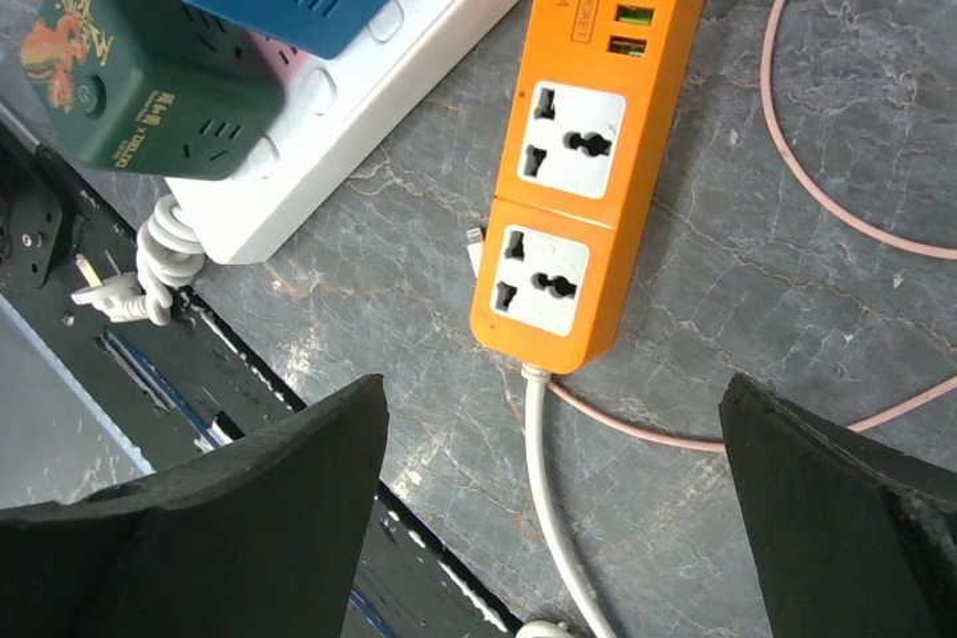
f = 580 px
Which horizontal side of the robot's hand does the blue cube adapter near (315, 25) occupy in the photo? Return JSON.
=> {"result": "left"}
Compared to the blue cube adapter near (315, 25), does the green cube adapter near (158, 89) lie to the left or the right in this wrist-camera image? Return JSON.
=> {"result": "left"}
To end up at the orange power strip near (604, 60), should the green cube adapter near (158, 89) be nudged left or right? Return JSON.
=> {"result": "right"}
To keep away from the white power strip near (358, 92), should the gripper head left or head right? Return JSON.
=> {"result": "right"}
